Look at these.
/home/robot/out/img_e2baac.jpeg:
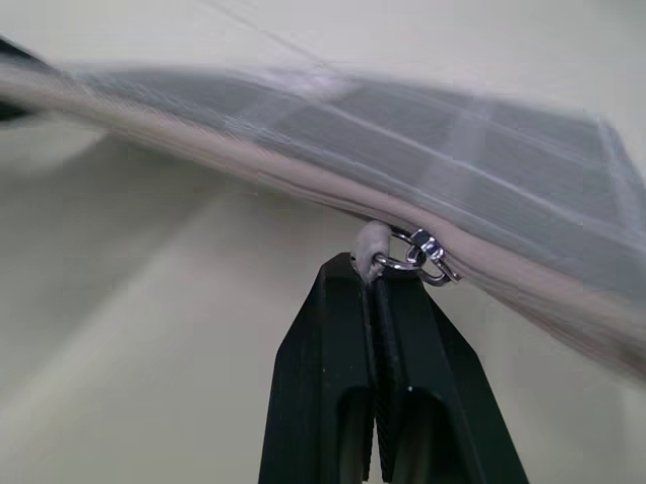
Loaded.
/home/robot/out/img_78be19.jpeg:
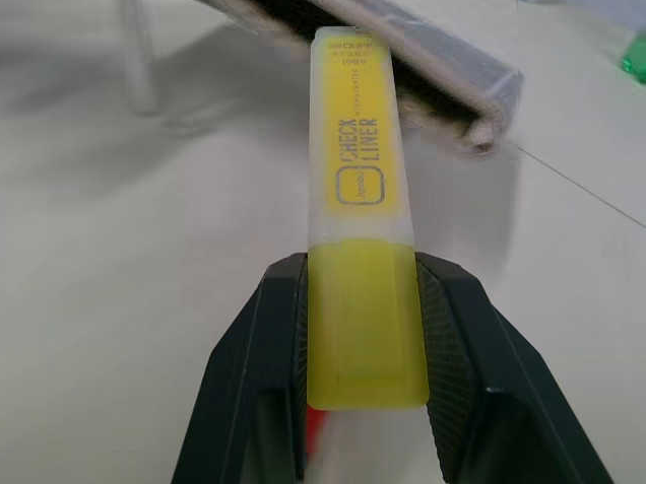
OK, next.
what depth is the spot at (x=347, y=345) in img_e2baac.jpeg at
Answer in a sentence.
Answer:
The camera sees the spot at (x=347, y=345) in img_e2baac.jpeg at a depth of 6.3 cm.
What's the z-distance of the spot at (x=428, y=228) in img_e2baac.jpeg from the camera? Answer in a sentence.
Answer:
Looking through the camera, the spot at (x=428, y=228) in img_e2baac.jpeg is about 8.4 cm away.
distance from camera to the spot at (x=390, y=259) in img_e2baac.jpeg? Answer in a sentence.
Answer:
From the lens, the spot at (x=390, y=259) in img_e2baac.jpeg is about 7.9 cm away.
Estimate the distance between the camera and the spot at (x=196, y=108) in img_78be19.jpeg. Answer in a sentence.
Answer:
The image puts the spot at (x=196, y=108) in img_78be19.jpeg at a depth of 20.4 cm.
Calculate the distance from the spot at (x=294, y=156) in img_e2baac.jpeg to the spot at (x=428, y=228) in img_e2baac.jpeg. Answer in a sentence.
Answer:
The 3D distance between the spot at (x=294, y=156) in img_e2baac.jpeg and the spot at (x=428, y=228) in img_e2baac.jpeg comes to 3.7 cm.
